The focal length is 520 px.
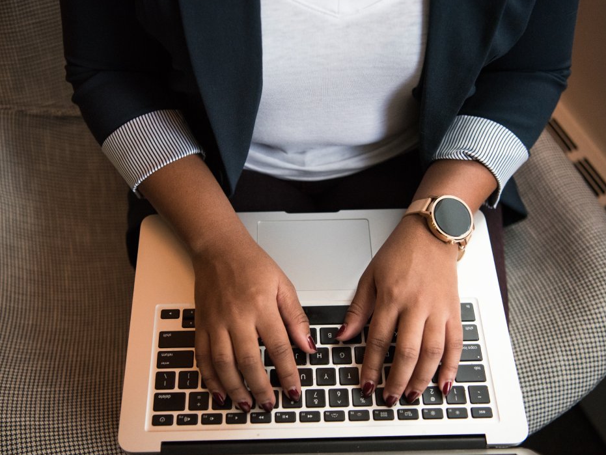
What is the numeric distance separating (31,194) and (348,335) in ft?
2.10

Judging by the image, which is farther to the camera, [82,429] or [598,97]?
[598,97]

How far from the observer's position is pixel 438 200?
2.12 ft

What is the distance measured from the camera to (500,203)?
32.1 inches

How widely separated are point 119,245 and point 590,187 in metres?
1.01

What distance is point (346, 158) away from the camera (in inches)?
30.7

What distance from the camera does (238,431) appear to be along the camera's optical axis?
22.3 inches

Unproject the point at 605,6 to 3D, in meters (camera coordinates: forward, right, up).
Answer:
(1.08, 0.61, 0.45)

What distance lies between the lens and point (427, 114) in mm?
638

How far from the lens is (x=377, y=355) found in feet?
1.88

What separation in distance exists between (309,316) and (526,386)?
0.35 metres

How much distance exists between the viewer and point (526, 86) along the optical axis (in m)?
0.70

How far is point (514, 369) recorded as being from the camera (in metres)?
0.60

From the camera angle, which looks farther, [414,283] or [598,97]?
[598,97]

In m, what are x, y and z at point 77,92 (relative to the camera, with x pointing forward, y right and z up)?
(0.66, -0.28, 0.17)

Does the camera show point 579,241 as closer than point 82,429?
No

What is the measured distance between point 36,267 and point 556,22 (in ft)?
2.74

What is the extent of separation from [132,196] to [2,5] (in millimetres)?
455

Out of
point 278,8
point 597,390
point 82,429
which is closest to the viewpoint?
point 278,8

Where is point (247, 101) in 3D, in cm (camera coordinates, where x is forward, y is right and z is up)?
(60, -6, 14)

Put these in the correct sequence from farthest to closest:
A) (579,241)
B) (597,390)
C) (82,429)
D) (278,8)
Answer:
1. (597,390)
2. (579,241)
3. (82,429)
4. (278,8)

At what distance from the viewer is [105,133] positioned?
0.66m

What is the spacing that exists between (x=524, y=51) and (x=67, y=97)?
797 mm
